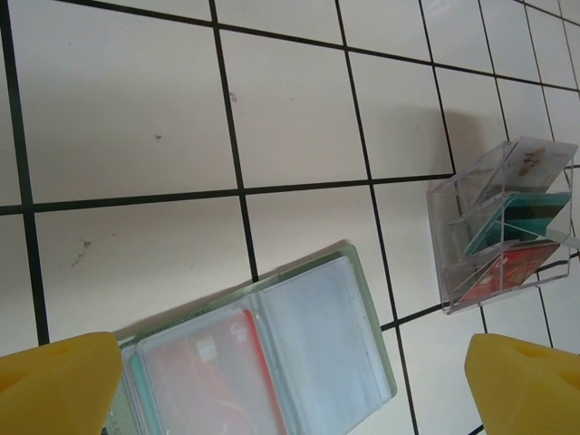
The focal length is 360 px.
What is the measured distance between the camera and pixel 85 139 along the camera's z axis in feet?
0.543

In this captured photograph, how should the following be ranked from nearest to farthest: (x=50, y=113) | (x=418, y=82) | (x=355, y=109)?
(x=50, y=113), (x=355, y=109), (x=418, y=82)

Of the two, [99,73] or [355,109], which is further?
[355,109]

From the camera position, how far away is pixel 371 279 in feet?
0.790

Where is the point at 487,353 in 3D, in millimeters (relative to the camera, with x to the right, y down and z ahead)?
(48, 32, 85)

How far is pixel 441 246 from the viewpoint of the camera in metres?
0.275

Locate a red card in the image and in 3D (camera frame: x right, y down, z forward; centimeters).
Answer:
[213, 376], at (-3.7, 7.7, 17.5)

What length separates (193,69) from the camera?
197 mm

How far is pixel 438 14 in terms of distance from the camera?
1.069 ft

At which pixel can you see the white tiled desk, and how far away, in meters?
(118, 118), 0.174 meters

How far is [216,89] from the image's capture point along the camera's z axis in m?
0.203

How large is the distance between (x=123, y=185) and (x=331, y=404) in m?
0.166

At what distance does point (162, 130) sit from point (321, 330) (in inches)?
5.50

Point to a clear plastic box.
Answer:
(503, 227)

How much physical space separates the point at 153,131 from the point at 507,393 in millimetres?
177

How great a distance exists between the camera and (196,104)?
195 mm

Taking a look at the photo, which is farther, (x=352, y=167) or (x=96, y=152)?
(x=352, y=167)

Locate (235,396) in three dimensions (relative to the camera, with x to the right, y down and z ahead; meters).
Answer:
(-0.027, 0.089, 0.180)

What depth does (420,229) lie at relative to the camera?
273 mm

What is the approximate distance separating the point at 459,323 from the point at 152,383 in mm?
230
